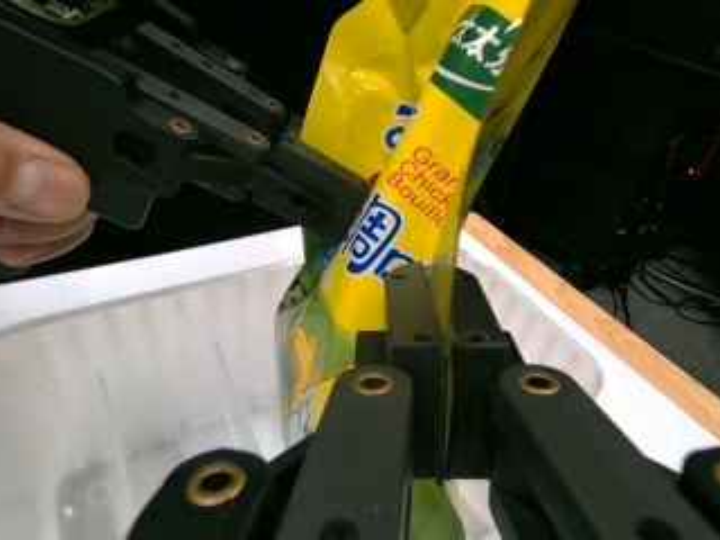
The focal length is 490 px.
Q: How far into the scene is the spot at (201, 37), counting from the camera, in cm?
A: 17.0
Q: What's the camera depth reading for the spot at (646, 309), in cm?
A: 150.4
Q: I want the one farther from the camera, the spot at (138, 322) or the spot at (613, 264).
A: spot at (613, 264)
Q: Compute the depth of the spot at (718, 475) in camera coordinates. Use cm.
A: 5.0
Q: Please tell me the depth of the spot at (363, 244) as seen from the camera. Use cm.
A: 12.1
